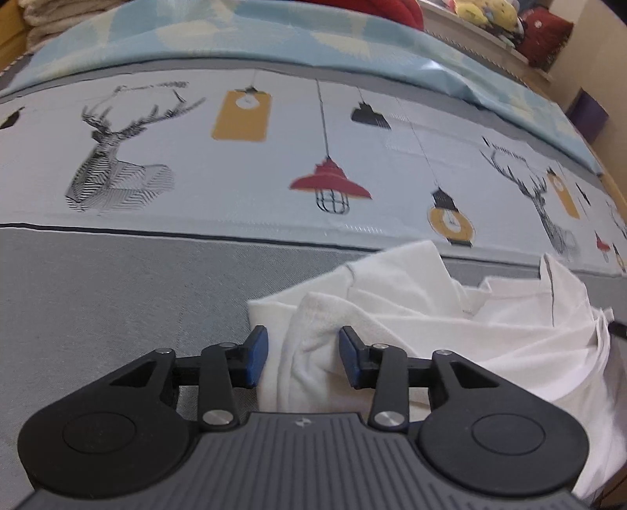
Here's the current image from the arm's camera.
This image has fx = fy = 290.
If I'm looking through this camera, how far away is the printed sheet located at (274, 165)? Report lengths in meters. Just the number. -> 0.279
Tell me how far into the scene the crumpled garment located at (450, 314) sits, measured from the camera. Report lengths in meters. Just the number. -> 0.200
From the camera, how far is the bed located at (117, 294)? Report lengths in meters. Just the number. -> 0.186
Any idea how far the spot at (125, 425) is from the spot at (107, 216)? Report lengths in meters. Just the number. -> 0.229
